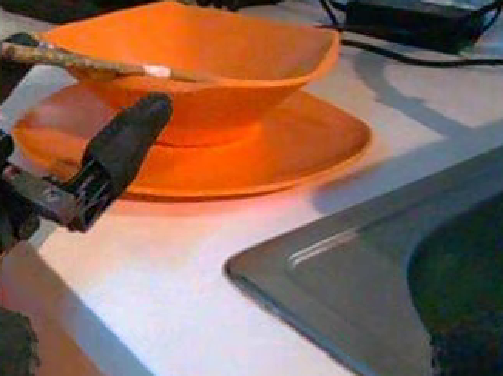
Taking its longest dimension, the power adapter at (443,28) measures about 13 centimeters.
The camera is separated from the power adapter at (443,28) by 58 centimeters.
